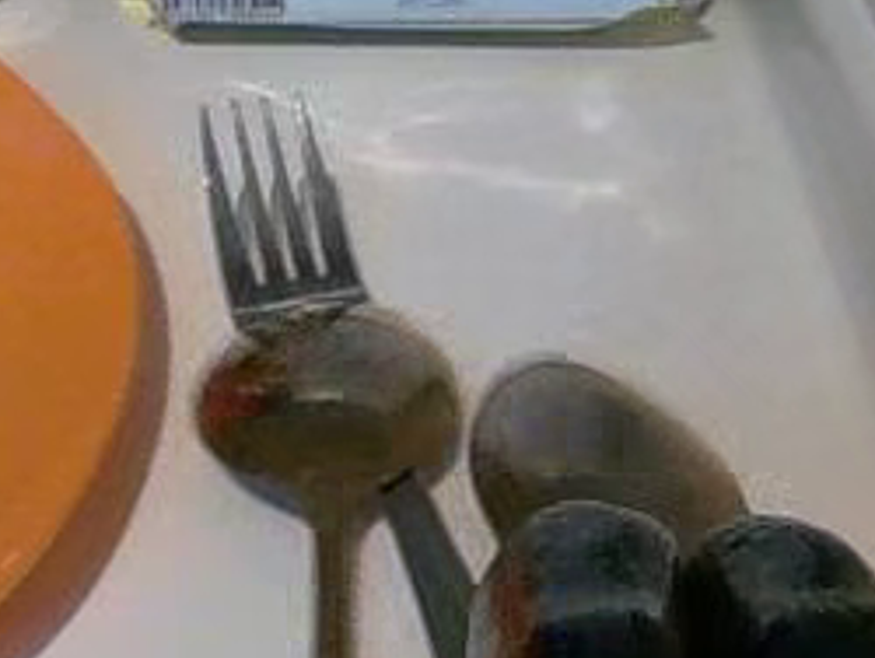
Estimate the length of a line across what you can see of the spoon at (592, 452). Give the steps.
True span ≈ 4.2 cm
Edges: (469, 446), (721, 460)
Apparent span = sqrt((721 - 469)^2 + (460 - 446)^2) = 252 px
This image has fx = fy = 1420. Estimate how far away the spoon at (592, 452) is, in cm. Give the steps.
Depth = focal length * true span / apparent span = 1420 * 4.2 / 252 = 23.7 cm
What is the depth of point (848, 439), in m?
0.243
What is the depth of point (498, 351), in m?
0.260
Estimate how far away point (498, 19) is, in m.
0.362
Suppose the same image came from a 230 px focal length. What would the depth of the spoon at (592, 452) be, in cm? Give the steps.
Depth = focal length * true span / apparent span = 230 * 4.2 / 252 = 3.8 cm
